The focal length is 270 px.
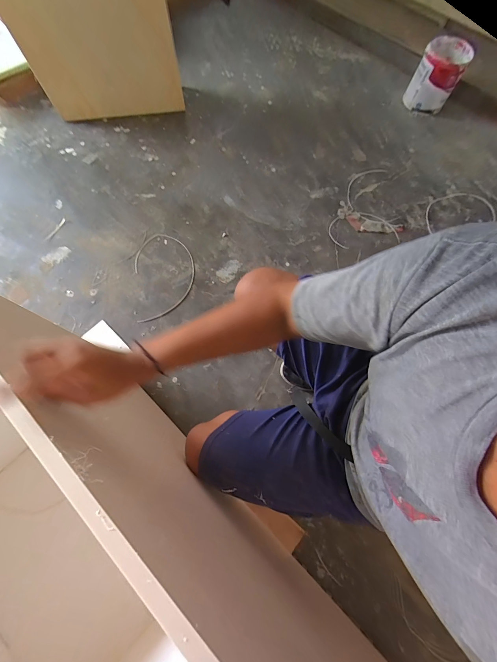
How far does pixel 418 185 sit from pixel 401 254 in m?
1.17

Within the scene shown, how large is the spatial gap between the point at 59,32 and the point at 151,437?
1.44 metres

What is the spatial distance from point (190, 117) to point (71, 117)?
0.55 meters

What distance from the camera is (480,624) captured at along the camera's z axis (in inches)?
7.49

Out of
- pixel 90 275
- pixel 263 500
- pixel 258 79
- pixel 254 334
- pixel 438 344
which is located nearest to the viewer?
pixel 438 344

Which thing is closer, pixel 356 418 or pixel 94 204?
pixel 356 418

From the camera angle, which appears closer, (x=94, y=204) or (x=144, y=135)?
(x=94, y=204)

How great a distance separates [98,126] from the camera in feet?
3.91

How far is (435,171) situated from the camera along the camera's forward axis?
1185 millimetres

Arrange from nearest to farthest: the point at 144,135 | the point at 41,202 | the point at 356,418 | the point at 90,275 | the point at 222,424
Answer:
the point at 356,418, the point at 222,424, the point at 90,275, the point at 41,202, the point at 144,135

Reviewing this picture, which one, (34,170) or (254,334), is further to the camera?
(34,170)

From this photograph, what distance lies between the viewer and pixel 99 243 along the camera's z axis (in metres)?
0.99

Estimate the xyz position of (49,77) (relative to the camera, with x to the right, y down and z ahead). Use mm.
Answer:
(-787, -1003, 1076)

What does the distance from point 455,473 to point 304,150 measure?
4.146 feet

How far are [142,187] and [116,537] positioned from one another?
1149 mm

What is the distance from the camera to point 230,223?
1035mm

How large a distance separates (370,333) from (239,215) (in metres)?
0.89

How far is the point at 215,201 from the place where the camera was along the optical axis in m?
1.05

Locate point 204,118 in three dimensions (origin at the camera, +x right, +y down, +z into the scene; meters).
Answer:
(-0.186, -0.908, 1.164)

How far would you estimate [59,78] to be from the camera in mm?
1104

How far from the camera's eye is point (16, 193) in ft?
3.47

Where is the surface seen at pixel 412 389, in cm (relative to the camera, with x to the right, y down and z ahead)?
(14.8, 5.3, 24.7)

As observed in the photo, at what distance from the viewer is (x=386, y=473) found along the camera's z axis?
0.31 m
